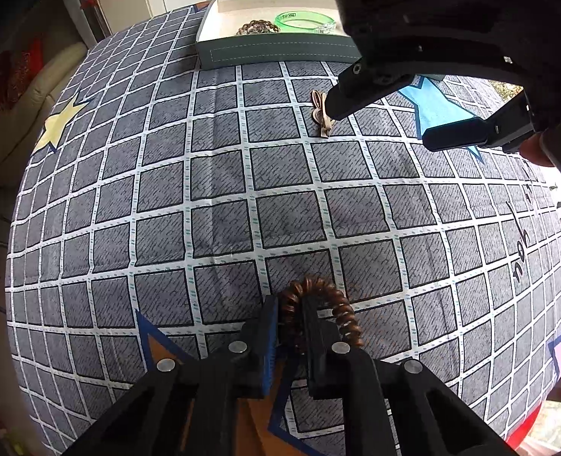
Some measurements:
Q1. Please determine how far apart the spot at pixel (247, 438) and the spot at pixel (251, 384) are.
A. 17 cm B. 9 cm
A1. B. 9 cm

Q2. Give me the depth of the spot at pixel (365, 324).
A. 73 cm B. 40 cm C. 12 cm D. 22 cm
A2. C. 12 cm

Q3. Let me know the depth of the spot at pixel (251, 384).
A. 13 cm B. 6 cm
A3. B. 6 cm

